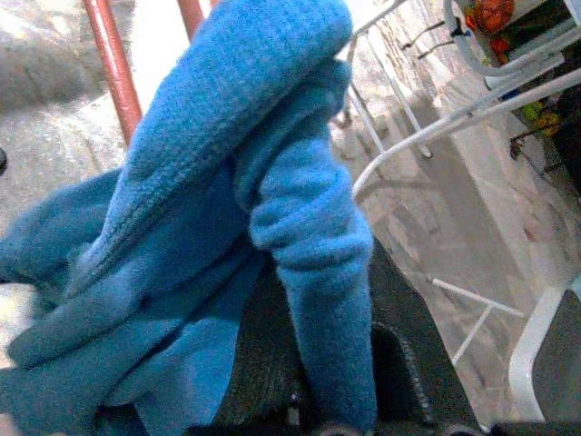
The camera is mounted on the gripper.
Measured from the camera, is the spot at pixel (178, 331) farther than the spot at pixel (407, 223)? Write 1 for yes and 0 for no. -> 0
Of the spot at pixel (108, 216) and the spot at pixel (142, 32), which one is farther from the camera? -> The spot at pixel (142, 32)
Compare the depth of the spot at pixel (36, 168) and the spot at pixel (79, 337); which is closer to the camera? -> The spot at pixel (79, 337)
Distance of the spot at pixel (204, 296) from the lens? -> Around 9.0cm
